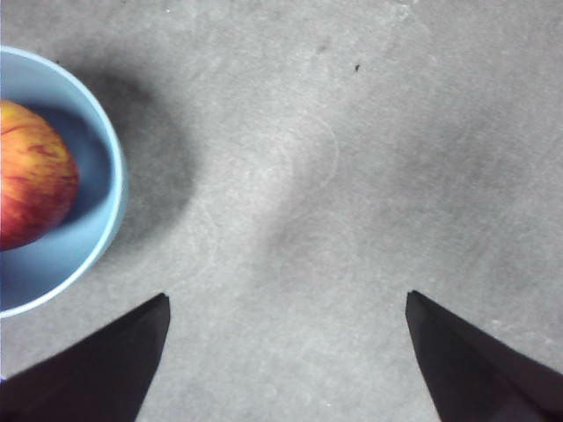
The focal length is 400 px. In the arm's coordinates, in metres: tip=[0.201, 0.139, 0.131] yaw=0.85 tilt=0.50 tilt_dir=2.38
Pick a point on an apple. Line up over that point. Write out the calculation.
Apple: pixel (40, 170)
Going straight down, the gripper lands at: (284, 283)
Gap right in the picture ≈ -0.109 m
Gap up in the picture ≈ 0.051 m
Picture right, in the arm's axes = (cos(yaw), sin(yaw)) = (cos(0.85), sin(0.85)) = (0.660, 0.751)
Picture up, in the arm's axes = (-sin(yaw), cos(yaw)) = (-0.751, 0.660)
Move = gap right × picture right + gap up × picture up = -0.109 × (0.660, 0.751) + 0.051 × (-0.751, 0.660) = (-0.110, -0.048) m
Target = tip + move = (0.201, 0.139) + (-0.110, -0.048) = (0.091, 0.091) m
Distance to move = √((-0.110)² + (-0.048)²) = 0.120 m
Lined up before moving (within 0.02 m)? 0.120 ≥ 0.02, so no
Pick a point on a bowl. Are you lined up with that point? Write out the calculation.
Bowl: pixel (38, 270)
Going straight down, the gripper lands at: (284, 283)
Gap right in the picture ≈ -0.124 m
Gap up in the picture ≈ 0.007 m
Picture right, in the arm's axes = (cos(yaw), sin(yaw)) = (cos(0.85), sin(0.85)) = (0.660, 0.751)
Picture up, in the arm's axes = (-sin(yaw), cos(yaw)) = (-0.751, 0.660)
Move = gap right × picture right + gap up × picture up = -0.124 × (0.660, 0.751) + 0.007 × (-0.751, 0.660) = (-0.087, -0.089) m
Target = tip + move = (0.201, 0.139) + (-0.087, -0.089) = (0.114, 0.050) m
Distance to move = √((-0.087)² + (-0.089)²) = 0.124 m
Lined up (within 0.02 m)? 0.124 ≥ 0.02, so no
